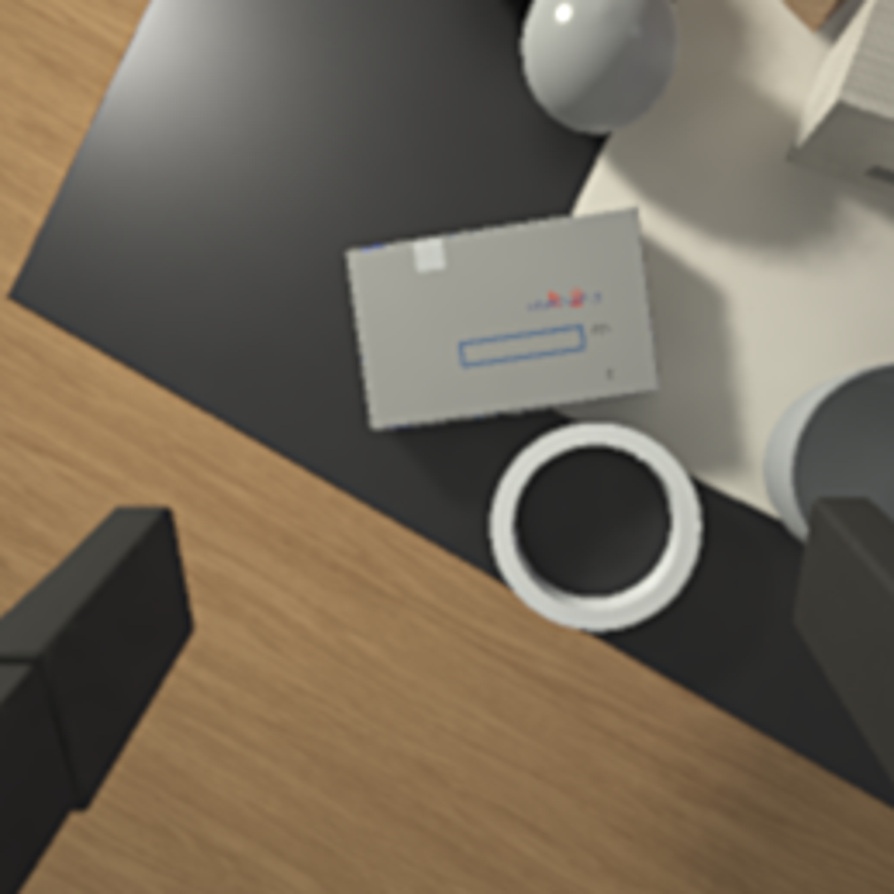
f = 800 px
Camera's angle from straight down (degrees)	9 deg
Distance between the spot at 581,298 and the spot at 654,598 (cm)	13.8 cm
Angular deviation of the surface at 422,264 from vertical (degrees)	90 deg
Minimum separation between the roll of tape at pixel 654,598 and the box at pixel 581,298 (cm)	1.0 cm
